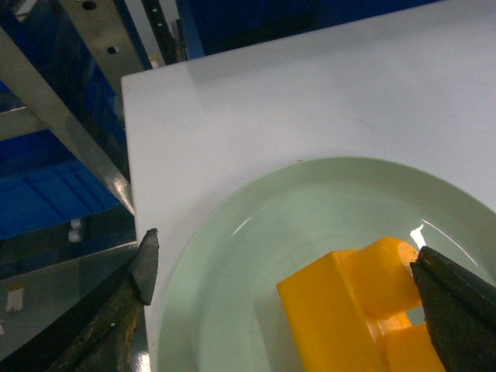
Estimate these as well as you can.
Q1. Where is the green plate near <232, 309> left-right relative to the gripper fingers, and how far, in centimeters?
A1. left 1.9

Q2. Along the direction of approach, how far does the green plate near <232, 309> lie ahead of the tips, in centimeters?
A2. 3.0

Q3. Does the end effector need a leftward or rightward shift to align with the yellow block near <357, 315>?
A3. right

